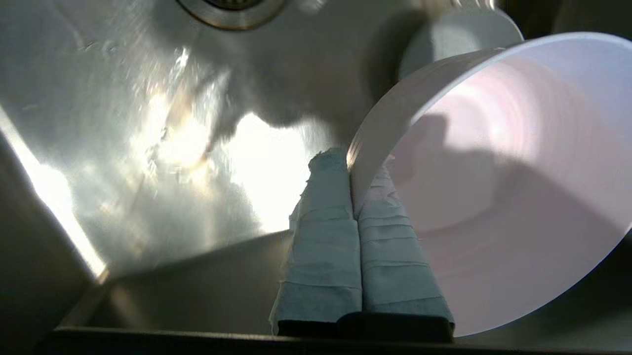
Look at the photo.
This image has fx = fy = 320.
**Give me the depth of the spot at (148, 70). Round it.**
~32 centimeters

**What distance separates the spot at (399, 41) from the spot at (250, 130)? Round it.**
~20 centimeters

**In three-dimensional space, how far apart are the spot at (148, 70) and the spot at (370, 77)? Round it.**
~24 centimeters

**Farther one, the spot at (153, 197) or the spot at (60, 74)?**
the spot at (153, 197)

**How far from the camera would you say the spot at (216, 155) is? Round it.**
~36 centimeters

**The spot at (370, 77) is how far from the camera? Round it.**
~36 centimeters

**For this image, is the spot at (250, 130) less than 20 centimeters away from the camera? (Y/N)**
N

